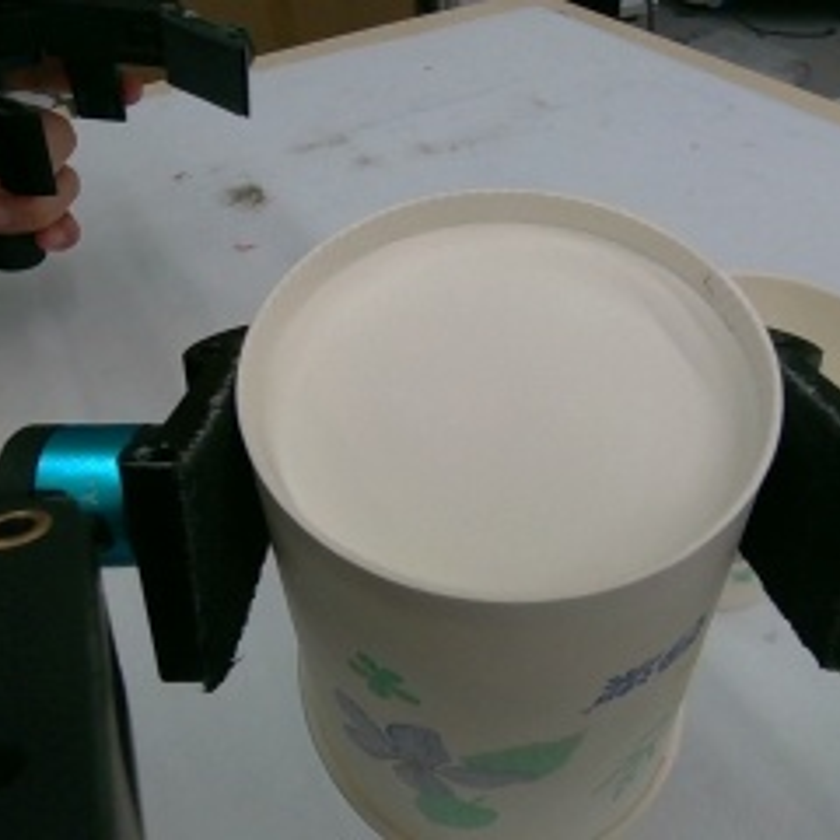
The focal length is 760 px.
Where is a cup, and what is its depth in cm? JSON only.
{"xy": [505, 456], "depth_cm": 8.4}
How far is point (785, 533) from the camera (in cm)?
9.0
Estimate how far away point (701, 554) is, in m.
0.07
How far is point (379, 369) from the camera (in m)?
0.09
